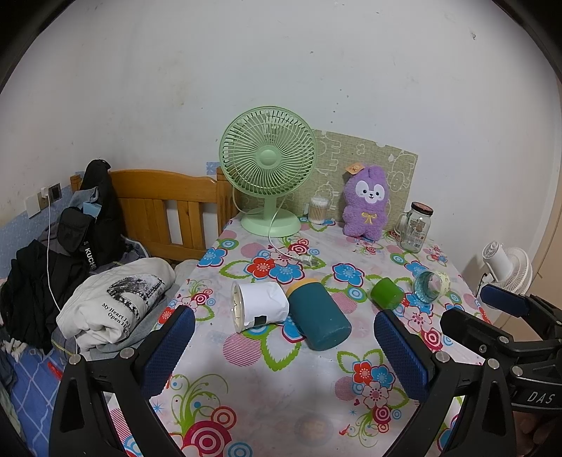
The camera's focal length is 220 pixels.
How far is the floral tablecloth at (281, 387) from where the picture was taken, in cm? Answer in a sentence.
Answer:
The floral tablecloth at (281, 387) appears at a camera distance of 23.6 centimeters.
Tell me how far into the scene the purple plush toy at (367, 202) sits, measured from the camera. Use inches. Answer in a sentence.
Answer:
The z-distance from the camera to the purple plush toy at (367, 202) is 22.7 inches.
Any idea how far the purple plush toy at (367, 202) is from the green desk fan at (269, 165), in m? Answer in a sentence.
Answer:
The purple plush toy at (367, 202) and the green desk fan at (269, 165) sit about 0.307 meters from each other.
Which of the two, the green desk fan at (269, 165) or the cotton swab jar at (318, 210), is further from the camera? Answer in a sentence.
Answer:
Between the green desk fan at (269, 165) and the cotton swab jar at (318, 210), the greater distance from the camera belongs to the cotton swab jar.
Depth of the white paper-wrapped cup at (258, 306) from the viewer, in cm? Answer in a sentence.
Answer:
The distance from the camera to the white paper-wrapped cup at (258, 306) is 28.7 centimeters.
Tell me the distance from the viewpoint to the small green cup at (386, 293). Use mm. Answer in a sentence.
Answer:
In this image, the depth of the small green cup at (386, 293) is roughly 352 millimeters.
